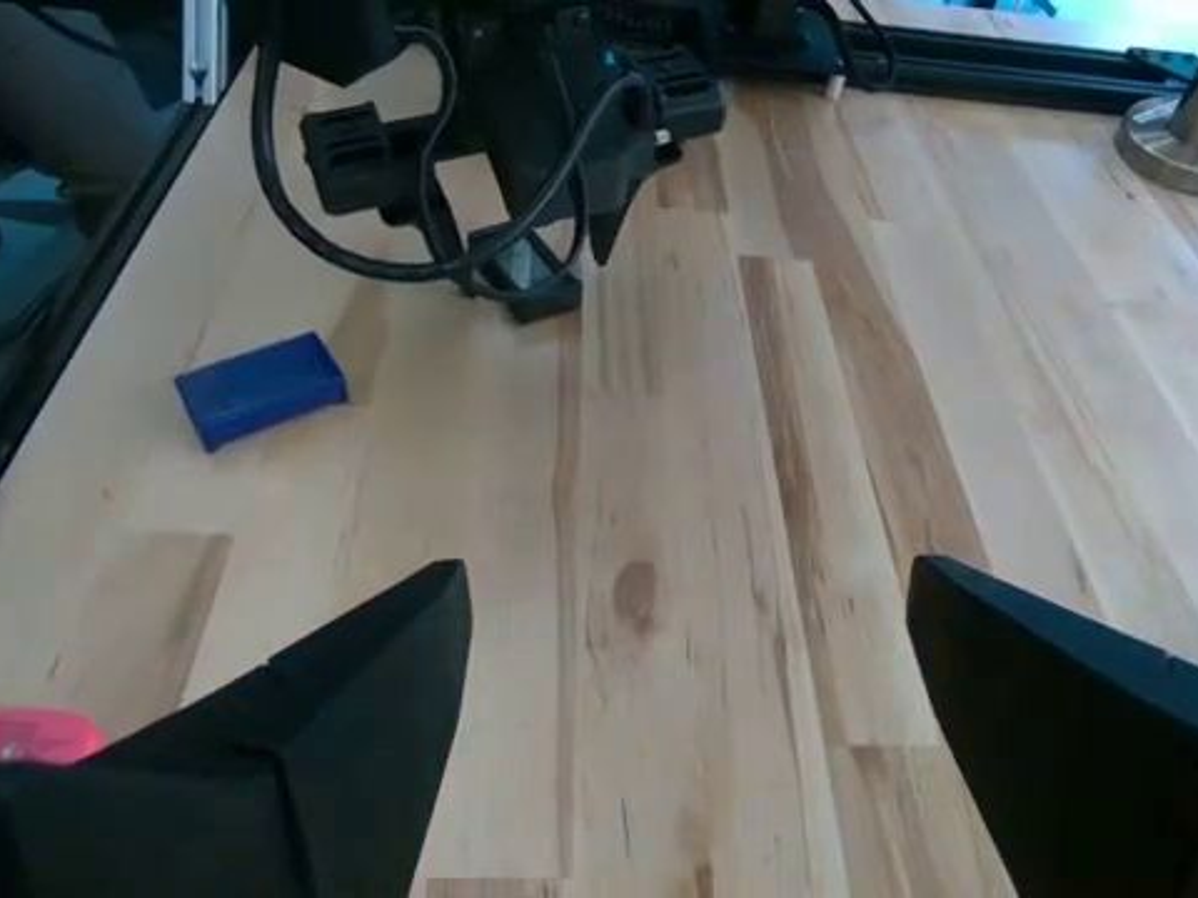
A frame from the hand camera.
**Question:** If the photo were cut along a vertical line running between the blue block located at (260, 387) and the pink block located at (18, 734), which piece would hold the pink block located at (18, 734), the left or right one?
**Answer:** left

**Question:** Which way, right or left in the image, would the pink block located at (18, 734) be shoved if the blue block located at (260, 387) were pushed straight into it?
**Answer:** left

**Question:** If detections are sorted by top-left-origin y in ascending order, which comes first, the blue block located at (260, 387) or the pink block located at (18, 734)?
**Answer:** the blue block

